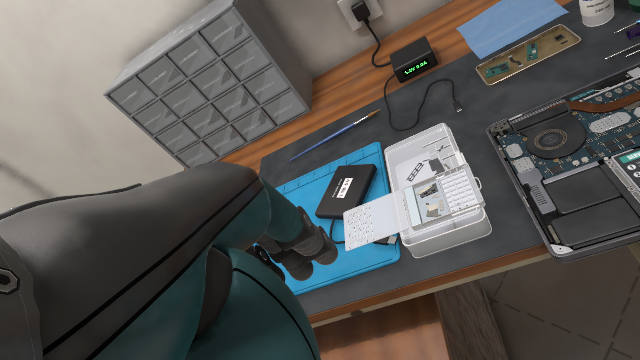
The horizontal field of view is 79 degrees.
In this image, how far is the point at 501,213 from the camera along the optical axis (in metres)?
0.501

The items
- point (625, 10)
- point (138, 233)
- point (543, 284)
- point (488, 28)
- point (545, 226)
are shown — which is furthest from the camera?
point (543, 284)

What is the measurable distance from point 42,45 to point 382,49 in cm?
88.1

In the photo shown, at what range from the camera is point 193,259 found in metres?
0.078

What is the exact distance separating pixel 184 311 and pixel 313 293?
53.3cm

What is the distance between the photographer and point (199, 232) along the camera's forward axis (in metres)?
0.086

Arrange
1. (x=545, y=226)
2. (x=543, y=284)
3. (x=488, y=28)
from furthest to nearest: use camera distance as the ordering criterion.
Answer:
(x=543, y=284), (x=488, y=28), (x=545, y=226)

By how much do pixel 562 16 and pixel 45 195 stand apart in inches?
63.04

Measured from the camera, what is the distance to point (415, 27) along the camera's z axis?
3.122ft

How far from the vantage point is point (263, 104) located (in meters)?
0.948

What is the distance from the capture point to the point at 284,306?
0.092m

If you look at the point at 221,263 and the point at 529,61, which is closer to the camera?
the point at 221,263

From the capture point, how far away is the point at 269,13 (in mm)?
966

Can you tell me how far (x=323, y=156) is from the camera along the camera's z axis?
2.634 ft

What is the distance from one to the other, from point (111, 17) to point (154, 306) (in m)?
1.116

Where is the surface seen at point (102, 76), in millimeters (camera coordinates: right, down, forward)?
(-601, -286, 1081)

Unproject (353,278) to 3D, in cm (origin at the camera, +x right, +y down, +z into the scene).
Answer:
(4.8, 14.1, 56.1)

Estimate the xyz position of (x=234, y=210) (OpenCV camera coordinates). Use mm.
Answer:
(-23, 8, 107)

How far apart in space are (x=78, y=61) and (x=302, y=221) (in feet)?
3.731

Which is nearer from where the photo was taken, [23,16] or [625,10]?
[625,10]

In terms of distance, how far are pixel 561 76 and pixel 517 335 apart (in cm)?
80.2

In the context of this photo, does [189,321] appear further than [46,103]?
No

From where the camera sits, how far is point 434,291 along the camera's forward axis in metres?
0.558
